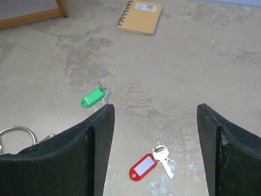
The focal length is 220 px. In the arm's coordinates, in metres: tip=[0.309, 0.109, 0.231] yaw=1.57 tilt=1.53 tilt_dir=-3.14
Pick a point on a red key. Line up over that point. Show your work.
Red key: pixel (144, 166)
Where the gripper would land: (160, 184)
Offset right in the picture ≈ -0.024 m
Offset up in the picture ≈ 0.026 m
Picture right, in the arm's axes = (cos(yaw), sin(yaw)) = (cos(1.57), sin(1.57)) = (0.001, 1.000)
Picture up, in the arm's axes = (-sin(yaw), cos(yaw)) = (-1.000, 0.001)
Move = offset right × picture right + offset up × picture up = -0.024 × (0.001, 1.000) + 0.026 × (-1.000, 0.001) = (-0.026, -0.024) m
Goal = tip + move = (0.309, 0.109) + (-0.026, -0.024) = (0.283, 0.085) m
Length of the move = √((-0.026)² + (-0.024)²) = 0.035 m
Already lined up (within 0.02 m)? 0.035 ≥ 0.02, so no
